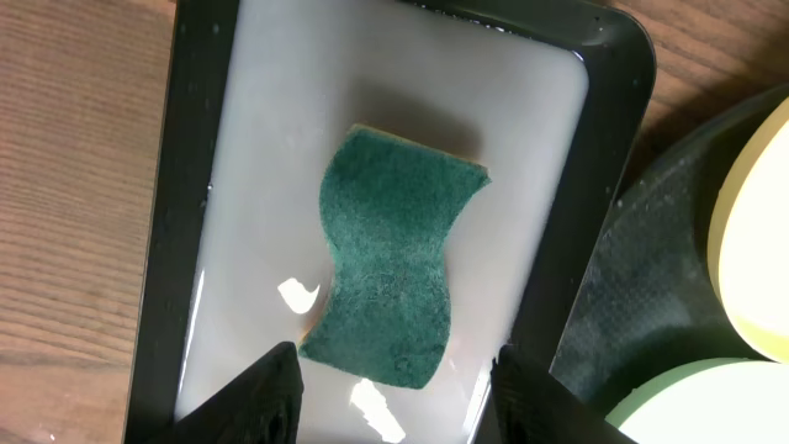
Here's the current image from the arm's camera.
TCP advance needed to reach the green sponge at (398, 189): 0.09 m
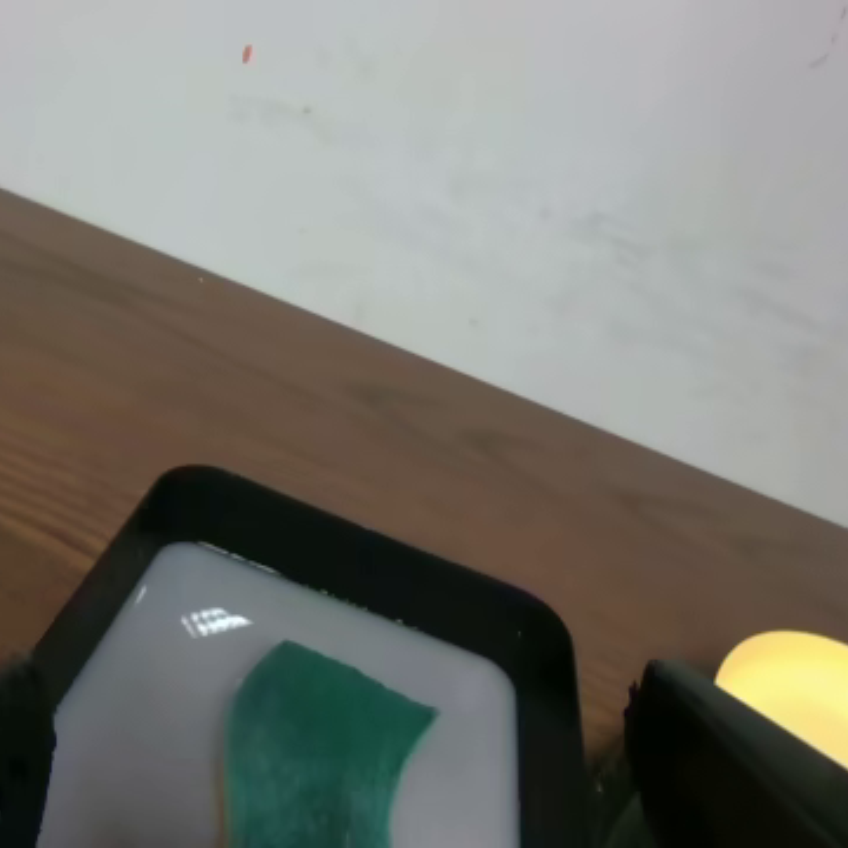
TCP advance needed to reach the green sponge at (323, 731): 0.11 m
